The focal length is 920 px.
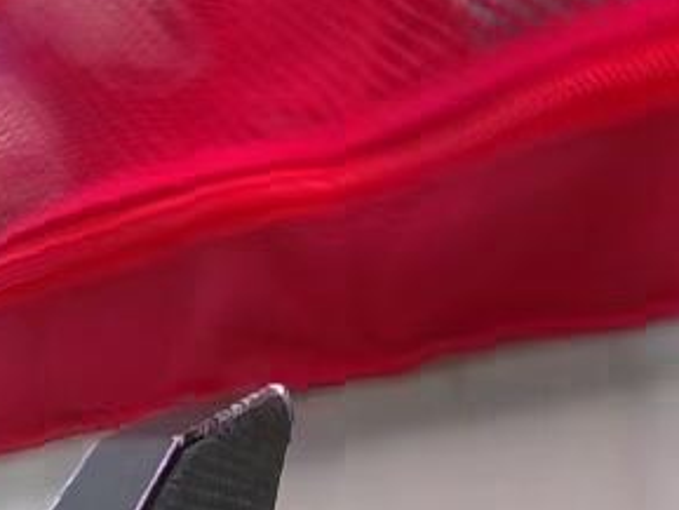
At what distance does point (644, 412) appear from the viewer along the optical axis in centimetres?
13.3

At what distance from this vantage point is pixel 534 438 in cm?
14.2

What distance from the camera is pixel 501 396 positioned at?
150mm

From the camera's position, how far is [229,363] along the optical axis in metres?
0.180

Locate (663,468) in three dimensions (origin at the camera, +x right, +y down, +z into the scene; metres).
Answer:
(0.047, 0.031, 0.128)

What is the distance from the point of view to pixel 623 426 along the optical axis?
13.5cm

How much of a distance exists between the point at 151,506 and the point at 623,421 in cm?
8.7

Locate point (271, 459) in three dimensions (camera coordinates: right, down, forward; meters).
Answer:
(-0.007, 0.021, 0.095)

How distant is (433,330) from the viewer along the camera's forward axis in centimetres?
16.2

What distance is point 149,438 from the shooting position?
79mm

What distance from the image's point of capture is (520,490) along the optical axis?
0.460 feet

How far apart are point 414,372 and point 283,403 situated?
0.064 m

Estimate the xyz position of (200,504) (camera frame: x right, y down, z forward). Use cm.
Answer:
(-1.1, 2.0, 7.6)

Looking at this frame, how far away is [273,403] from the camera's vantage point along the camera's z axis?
0.096 m
